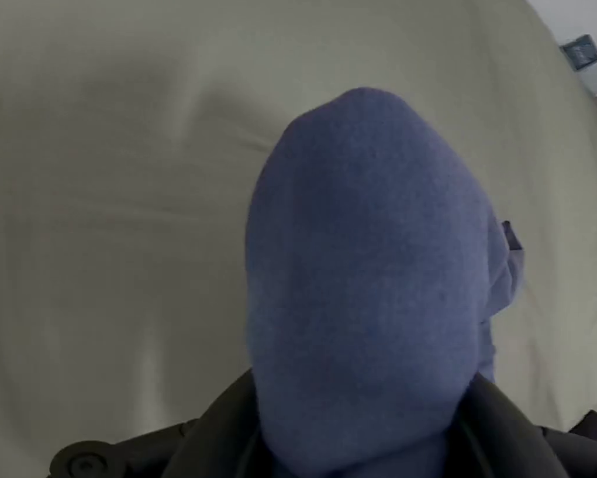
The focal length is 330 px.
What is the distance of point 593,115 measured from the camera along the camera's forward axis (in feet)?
2.492

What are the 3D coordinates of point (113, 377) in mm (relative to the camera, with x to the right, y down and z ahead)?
(-73, 54, 112)

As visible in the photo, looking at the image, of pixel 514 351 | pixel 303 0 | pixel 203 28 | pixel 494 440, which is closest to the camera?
pixel 494 440

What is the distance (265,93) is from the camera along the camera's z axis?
16.4cm

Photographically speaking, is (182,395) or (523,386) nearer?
(182,395)

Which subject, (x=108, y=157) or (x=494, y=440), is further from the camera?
(x=108, y=157)

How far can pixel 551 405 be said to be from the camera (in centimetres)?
28.4

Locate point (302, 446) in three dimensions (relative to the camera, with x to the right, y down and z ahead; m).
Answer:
(-0.001, 0.048, 0.069)

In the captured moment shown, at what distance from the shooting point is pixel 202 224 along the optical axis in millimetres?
141

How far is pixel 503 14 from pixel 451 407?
0.664 metres

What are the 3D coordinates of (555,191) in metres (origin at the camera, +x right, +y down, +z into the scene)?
(0.365, -0.061, 0.373)

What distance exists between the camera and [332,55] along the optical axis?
19.1 cm

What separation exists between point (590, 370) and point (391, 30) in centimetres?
60.9

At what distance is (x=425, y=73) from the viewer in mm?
241

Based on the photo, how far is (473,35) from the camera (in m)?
0.319

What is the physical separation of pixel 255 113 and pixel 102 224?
90 mm

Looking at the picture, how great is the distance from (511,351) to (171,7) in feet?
1.170

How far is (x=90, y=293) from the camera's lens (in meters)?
0.114

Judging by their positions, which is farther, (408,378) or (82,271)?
(82,271)

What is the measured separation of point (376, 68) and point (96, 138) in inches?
7.27

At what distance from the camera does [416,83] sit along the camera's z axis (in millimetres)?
232

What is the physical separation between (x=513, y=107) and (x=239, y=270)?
393 millimetres

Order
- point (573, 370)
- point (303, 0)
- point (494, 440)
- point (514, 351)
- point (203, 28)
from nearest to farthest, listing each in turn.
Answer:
point (494, 440), point (203, 28), point (303, 0), point (514, 351), point (573, 370)
